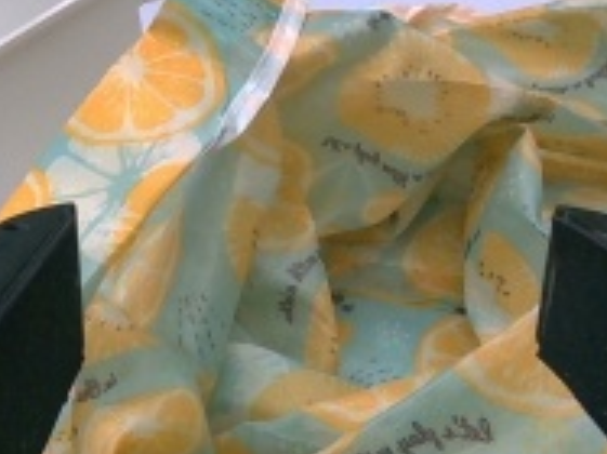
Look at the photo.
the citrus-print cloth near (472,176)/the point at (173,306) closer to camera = the point at (173,306)
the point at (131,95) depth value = 0.181 meters
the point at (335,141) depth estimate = 0.229 meters
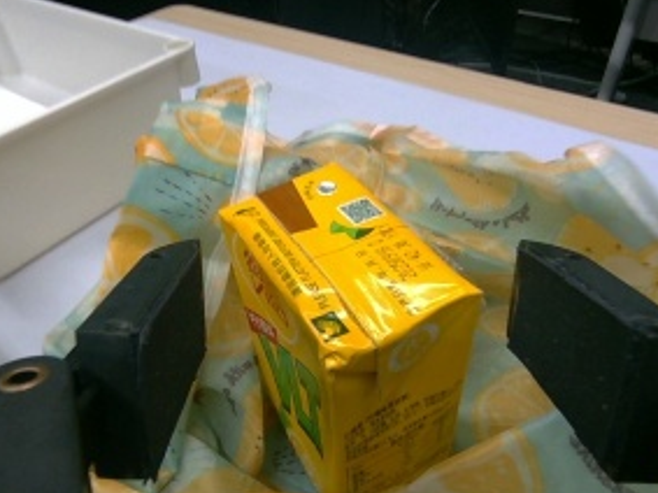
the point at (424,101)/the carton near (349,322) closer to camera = the carton near (349,322)
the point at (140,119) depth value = 0.306 meters
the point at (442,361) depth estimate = 0.117 meters
